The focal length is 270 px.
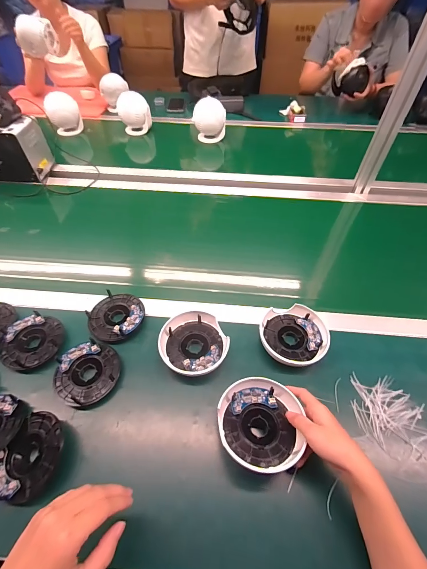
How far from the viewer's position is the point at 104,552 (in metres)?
0.249

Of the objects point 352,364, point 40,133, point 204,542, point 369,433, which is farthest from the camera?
point 40,133

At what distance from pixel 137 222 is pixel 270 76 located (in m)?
1.634

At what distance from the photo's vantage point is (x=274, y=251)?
2006mm

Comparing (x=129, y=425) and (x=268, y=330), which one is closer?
(x=129, y=425)

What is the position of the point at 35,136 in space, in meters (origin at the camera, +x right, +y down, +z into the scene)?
(-0.534, -0.443, 0.819)

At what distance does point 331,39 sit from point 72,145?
1.329m

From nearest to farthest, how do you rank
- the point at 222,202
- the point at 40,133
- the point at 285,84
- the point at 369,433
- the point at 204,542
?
the point at 204,542 → the point at 369,433 → the point at 40,133 → the point at 222,202 → the point at 285,84

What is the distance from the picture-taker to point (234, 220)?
199.1 cm

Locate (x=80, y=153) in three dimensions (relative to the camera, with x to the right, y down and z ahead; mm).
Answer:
(-560, -552, 1147)

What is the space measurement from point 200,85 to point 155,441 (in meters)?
1.562

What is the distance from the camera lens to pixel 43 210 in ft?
2.937

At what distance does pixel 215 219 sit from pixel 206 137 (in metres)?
0.958

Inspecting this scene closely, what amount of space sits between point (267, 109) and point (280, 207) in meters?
0.594

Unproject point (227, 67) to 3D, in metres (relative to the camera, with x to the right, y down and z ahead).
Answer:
(0.071, -1.088, 1.366)

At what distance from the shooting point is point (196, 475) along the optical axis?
1.228ft

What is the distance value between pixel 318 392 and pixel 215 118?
0.986m

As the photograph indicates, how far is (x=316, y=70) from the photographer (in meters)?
1.388

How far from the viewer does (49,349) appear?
0.473 meters

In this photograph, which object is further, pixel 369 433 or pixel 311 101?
pixel 311 101

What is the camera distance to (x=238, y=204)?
193.6 cm

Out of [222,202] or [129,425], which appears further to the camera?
[222,202]

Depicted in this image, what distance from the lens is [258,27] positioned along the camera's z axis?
6.704 feet
